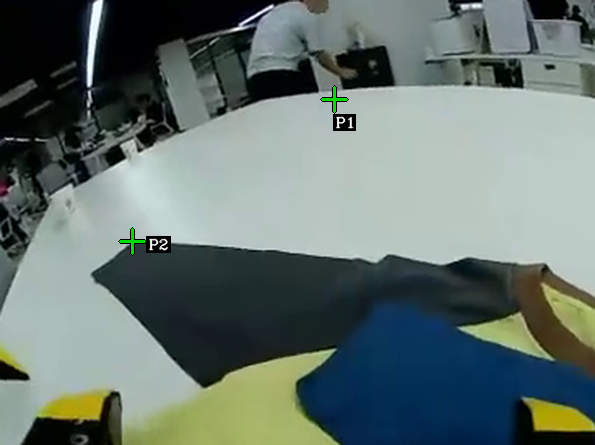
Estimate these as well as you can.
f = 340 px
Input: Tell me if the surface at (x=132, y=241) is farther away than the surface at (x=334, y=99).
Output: no
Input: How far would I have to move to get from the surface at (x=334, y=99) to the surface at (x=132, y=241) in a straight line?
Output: roughly 73.9 cm
